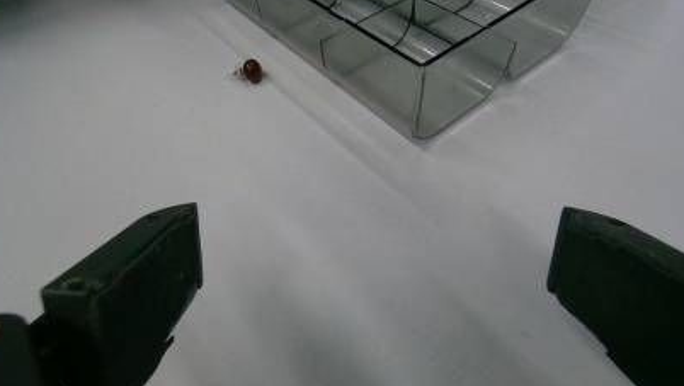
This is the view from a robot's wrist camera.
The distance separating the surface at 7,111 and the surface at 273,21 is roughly 6.1 inches.
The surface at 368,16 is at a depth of 8.6 inches.
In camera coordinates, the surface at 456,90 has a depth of 5.9 inches.
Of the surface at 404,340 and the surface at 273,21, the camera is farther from the surface at 273,21.
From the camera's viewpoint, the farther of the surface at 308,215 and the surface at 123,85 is the surface at 123,85.
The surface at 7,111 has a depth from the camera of 7.8 inches.
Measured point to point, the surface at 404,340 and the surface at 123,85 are 7.8 inches apart.
